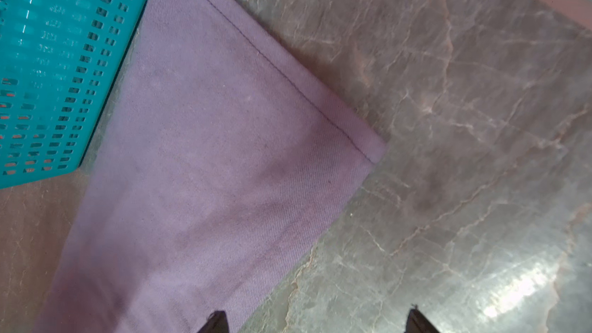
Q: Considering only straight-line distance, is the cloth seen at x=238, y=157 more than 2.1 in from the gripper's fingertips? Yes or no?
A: Yes
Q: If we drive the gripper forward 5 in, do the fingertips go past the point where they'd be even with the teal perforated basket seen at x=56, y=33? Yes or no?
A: No
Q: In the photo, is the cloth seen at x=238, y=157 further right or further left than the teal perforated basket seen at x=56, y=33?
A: right
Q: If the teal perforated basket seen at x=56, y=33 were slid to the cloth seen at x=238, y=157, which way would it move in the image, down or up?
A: down
